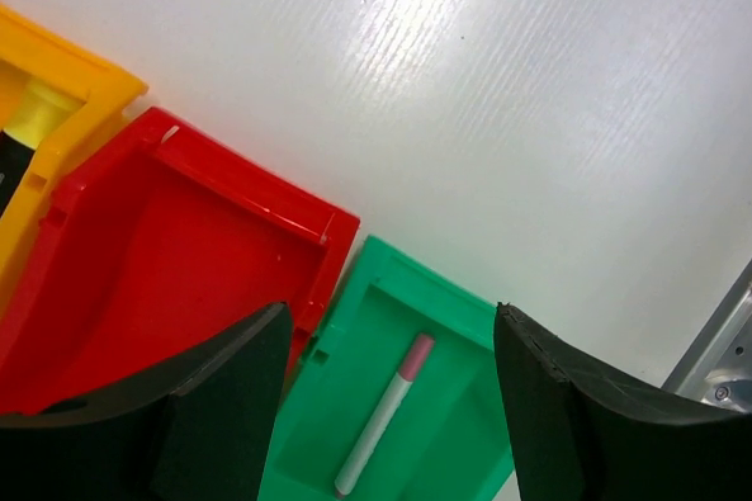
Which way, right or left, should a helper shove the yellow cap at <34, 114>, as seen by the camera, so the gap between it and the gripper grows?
left
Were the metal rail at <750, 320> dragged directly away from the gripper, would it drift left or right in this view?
right
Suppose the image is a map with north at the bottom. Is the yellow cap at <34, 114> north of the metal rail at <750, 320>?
no
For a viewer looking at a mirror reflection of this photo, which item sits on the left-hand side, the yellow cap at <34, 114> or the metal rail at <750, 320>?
the metal rail
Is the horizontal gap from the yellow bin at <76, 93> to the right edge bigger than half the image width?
yes
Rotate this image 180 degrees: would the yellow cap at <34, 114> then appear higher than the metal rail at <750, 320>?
no
